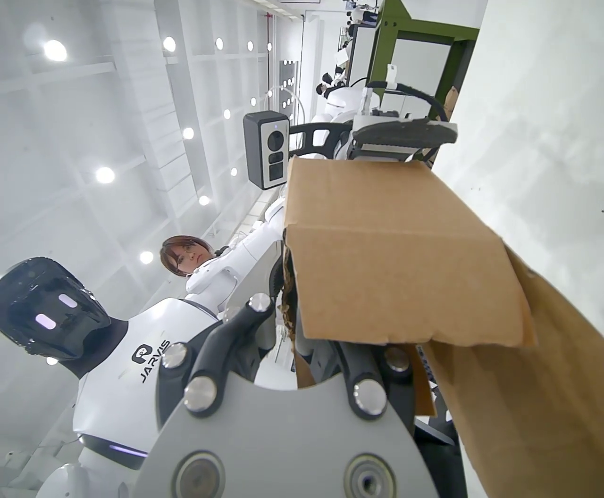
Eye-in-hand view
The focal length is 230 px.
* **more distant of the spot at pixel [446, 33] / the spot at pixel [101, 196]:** The spot at pixel [101, 196].
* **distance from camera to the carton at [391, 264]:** 0.08 metres.
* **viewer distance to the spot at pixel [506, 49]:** 0.29 metres.
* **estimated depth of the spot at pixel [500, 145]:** 0.30 metres.
